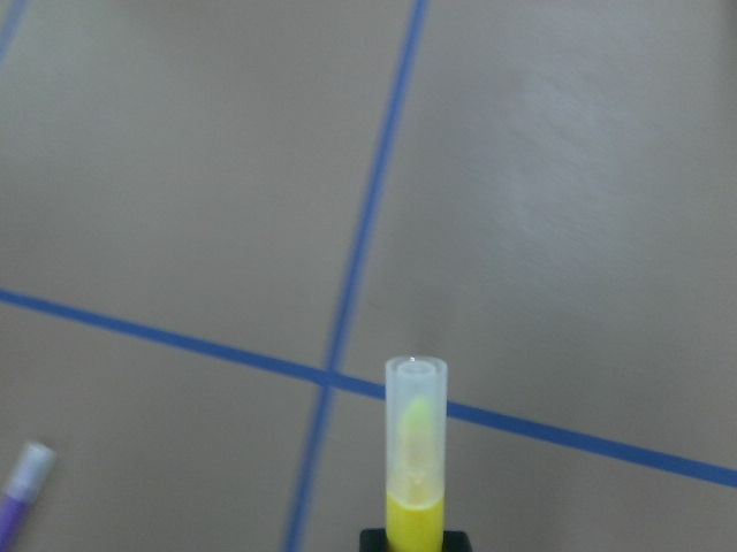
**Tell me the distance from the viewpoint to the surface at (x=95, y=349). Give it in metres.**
It's about 0.404 m away.

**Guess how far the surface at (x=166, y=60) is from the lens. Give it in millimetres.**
Somewhere near 464 mm.

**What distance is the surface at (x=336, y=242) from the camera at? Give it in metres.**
Looks like 0.389 m.

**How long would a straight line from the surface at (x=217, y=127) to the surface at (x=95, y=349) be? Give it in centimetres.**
That's roughly 19.9 cm.

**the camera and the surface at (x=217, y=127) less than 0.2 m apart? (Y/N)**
N

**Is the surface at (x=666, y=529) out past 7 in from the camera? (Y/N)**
Y

